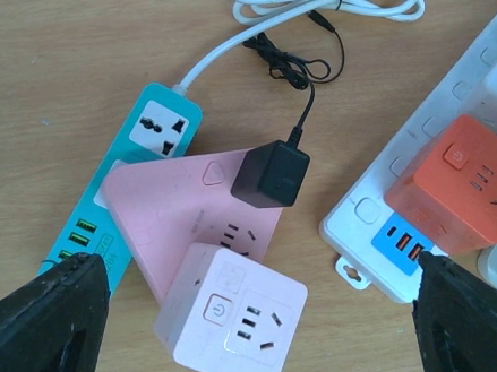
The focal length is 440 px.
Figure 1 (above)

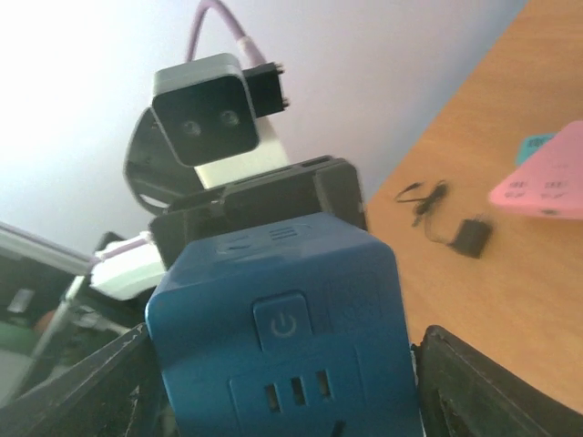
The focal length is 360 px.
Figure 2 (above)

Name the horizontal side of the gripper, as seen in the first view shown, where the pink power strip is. left
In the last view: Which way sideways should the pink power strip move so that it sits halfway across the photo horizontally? left
